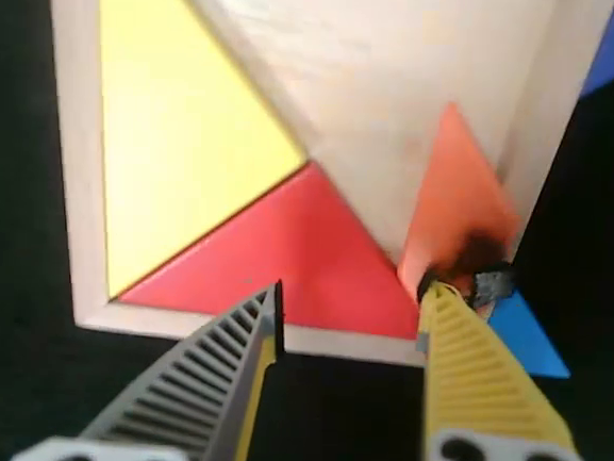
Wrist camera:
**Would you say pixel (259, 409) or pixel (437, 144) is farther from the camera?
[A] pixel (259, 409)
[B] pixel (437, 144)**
A

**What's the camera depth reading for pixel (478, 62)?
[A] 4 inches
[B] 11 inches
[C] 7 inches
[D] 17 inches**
A

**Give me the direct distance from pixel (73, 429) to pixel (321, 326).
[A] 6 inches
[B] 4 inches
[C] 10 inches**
B

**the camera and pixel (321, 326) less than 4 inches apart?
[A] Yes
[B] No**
B

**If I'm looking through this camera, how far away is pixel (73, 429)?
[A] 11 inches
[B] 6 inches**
B

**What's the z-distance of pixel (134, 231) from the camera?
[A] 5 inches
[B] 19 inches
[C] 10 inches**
A

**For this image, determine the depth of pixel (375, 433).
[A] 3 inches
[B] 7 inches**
B

